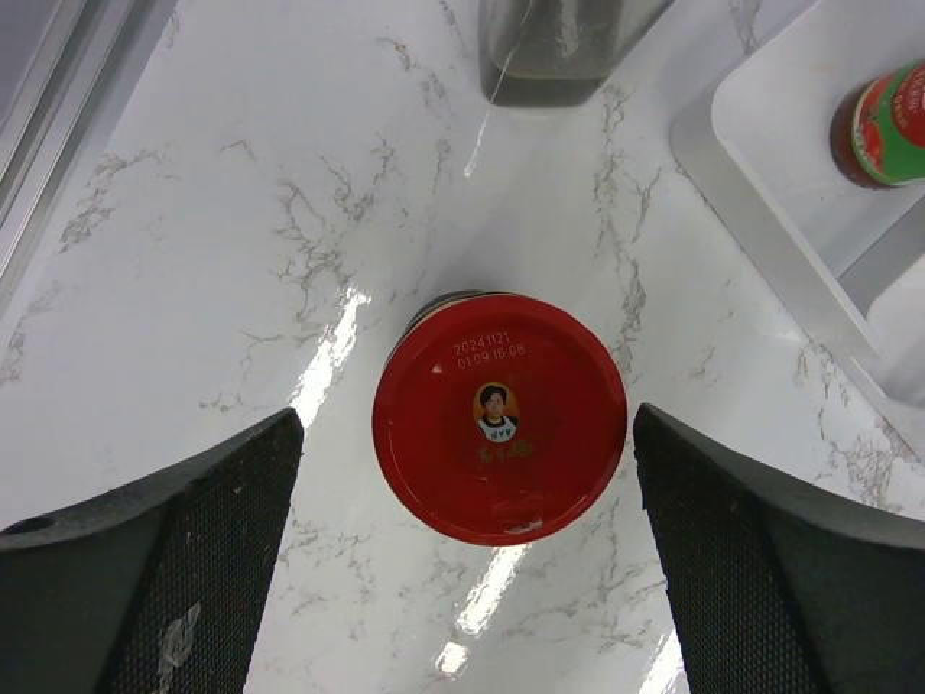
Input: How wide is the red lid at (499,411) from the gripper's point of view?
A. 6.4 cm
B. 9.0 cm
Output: A
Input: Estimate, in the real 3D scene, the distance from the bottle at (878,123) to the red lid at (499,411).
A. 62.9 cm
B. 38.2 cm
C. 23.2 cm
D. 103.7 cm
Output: C
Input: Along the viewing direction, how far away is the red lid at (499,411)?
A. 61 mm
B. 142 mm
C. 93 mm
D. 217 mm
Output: B
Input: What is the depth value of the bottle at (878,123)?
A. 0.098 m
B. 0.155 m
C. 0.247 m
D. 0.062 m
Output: C
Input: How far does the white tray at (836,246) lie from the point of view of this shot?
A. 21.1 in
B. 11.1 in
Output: B
